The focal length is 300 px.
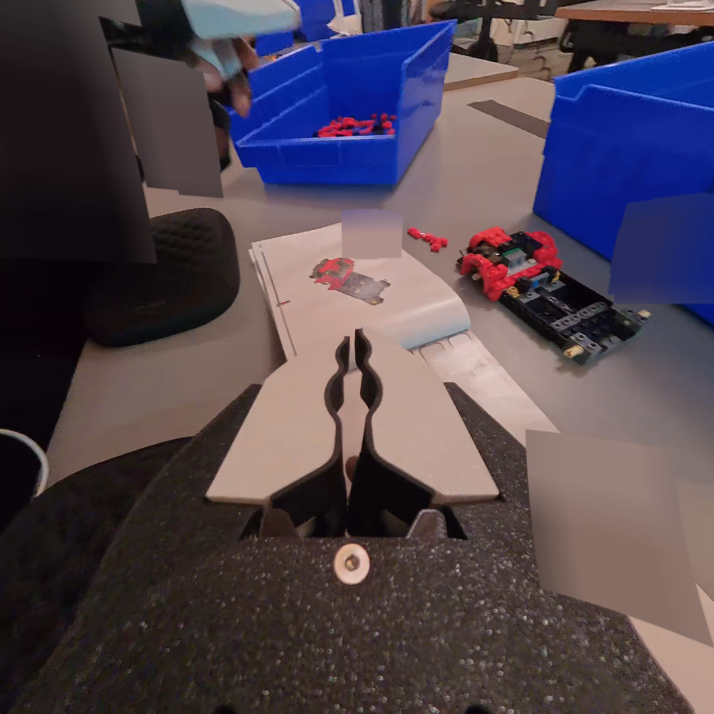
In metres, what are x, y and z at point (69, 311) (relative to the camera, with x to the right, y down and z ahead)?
(-0.230, -0.037, 0.240)

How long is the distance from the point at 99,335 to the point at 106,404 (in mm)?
61

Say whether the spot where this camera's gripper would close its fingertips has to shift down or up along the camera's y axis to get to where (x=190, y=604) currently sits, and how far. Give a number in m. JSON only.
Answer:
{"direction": "down", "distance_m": 0.047}

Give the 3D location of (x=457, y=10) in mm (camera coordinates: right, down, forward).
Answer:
(738, -2553, 2205)

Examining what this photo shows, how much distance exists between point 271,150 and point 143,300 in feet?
0.773

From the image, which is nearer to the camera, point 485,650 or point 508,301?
point 485,650

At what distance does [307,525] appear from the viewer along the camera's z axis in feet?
0.475

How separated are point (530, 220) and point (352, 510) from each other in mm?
310

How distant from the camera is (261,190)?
39.2cm

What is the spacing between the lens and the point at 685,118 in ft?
0.552

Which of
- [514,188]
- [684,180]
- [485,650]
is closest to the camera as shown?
[485,650]

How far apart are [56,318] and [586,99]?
0.423 m

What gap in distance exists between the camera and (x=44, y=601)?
0.120 m

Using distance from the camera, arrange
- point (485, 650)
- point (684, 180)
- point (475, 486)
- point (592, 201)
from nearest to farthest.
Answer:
point (485, 650) → point (475, 486) → point (684, 180) → point (592, 201)

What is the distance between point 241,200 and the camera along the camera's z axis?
1.242ft

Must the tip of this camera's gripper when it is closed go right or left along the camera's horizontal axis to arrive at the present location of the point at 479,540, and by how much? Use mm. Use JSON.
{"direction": "right", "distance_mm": 24}

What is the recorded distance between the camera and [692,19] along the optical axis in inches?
42.63

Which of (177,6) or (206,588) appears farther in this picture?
(177,6)

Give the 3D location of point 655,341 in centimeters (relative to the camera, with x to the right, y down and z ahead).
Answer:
(19.5, -1.0, 19.6)

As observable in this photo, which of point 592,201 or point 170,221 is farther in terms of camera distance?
point 170,221

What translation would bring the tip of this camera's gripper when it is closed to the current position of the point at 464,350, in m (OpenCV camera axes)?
(0.074, 0.006, 0.059)

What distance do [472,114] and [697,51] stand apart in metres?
0.320

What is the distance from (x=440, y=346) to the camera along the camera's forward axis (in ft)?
0.679

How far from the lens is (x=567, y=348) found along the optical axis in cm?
19.3

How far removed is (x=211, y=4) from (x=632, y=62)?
1.018 ft

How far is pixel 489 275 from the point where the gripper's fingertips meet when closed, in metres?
0.135

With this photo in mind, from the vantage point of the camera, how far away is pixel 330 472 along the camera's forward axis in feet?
0.229
